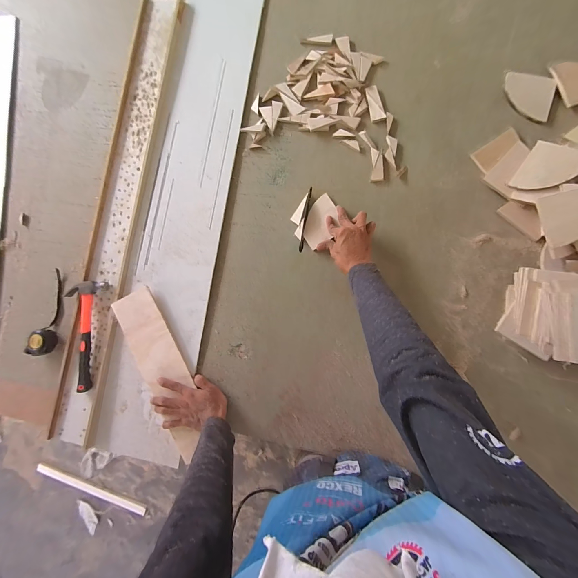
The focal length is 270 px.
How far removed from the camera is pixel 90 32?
2.452ft

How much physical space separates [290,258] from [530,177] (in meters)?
0.515

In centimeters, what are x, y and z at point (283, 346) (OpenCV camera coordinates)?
(-1.3, 13.4, 62.5)

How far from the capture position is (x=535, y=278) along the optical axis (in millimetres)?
488

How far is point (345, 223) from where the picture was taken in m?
0.577

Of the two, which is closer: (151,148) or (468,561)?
(468,561)

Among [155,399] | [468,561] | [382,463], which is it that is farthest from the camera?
[155,399]

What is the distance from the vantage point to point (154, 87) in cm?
69.5

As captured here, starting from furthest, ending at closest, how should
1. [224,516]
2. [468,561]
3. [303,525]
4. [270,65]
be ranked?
1. [270,65]
2. [224,516]
3. [303,525]
4. [468,561]

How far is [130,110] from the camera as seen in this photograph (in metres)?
0.695

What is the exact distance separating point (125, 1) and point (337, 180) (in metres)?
0.772

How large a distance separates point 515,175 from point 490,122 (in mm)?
142

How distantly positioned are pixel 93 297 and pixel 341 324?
0.605 meters

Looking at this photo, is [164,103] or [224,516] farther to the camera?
[164,103]

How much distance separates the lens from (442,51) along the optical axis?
24.58 inches

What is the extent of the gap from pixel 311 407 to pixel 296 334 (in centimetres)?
16.4

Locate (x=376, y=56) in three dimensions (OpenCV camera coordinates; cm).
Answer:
(20.7, -54.8, 63.5)

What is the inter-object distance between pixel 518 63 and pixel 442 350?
66.6 centimetres

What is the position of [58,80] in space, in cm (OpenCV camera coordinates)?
(-64.2, -58.0, 74.8)

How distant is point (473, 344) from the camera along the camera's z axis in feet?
1.863

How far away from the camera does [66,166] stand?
73.4 centimetres

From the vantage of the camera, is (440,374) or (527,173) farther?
(527,173)

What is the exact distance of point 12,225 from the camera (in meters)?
0.730
